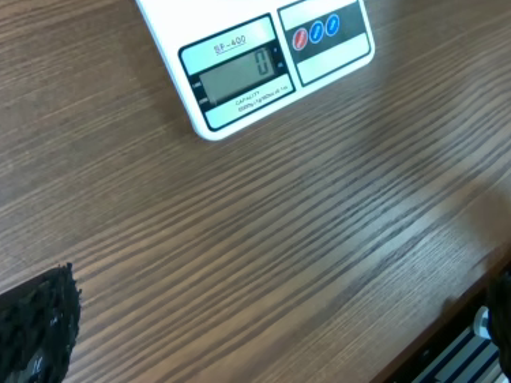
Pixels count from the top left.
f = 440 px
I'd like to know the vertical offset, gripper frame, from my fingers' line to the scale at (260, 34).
0.7 cm up
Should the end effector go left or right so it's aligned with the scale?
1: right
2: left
2
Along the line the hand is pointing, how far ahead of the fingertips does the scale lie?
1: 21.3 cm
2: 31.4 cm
1
